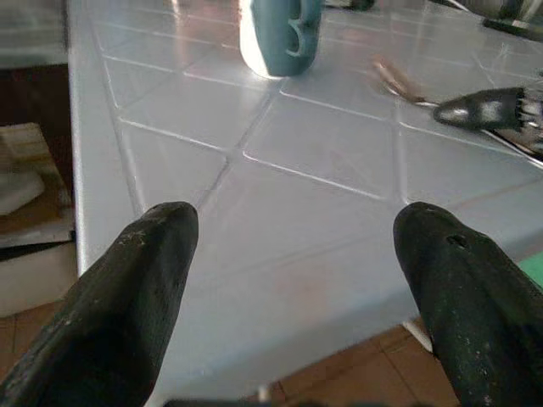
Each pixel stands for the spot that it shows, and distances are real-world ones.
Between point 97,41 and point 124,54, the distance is 69 mm.
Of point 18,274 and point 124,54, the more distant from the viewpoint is point 18,274.
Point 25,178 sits 856 mm from the camera.
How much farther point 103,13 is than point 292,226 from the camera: 347 mm.
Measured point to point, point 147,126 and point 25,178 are 800 mm apart.
